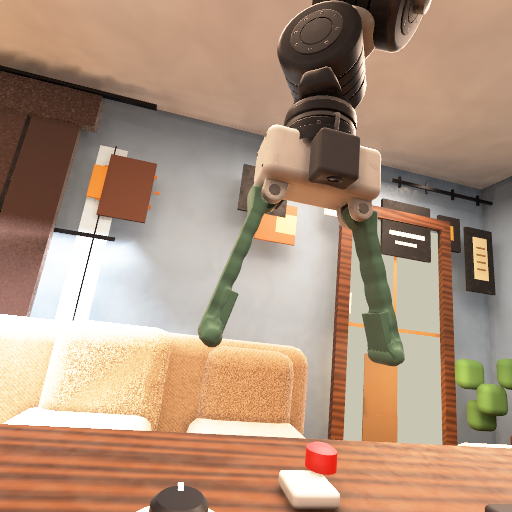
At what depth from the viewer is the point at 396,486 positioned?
1.895 feet

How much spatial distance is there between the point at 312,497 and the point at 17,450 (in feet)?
1.682

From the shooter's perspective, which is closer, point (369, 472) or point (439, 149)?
point (369, 472)

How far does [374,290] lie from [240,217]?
2460 millimetres

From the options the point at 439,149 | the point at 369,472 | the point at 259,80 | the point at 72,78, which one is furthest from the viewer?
the point at 439,149

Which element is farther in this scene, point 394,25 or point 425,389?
point 425,389

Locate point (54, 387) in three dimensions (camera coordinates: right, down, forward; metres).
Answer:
(-0.956, 0.624, 1.461)

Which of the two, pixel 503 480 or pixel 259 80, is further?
pixel 259 80

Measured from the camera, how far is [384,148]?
286.6 cm

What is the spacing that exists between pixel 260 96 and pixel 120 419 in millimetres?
2329

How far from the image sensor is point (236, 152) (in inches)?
109.73

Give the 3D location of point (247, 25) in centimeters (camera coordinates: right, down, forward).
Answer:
(-5.1, -139.0, 185.6)

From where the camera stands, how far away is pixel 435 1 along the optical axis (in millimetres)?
1610

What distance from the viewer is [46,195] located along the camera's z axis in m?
2.132

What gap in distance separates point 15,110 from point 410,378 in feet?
11.928

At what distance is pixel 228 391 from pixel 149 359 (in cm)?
44.4

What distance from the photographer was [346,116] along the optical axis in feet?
0.817

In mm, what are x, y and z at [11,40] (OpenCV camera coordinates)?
(-1718, -1514, 2163)

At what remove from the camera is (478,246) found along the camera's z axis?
2935 millimetres

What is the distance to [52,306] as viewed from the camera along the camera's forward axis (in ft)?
7.242

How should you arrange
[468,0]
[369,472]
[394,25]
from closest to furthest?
1. [394,25]
2. [369,472]
3. [468,0]

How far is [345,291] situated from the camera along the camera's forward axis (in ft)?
8.213

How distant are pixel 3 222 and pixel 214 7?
1.894m
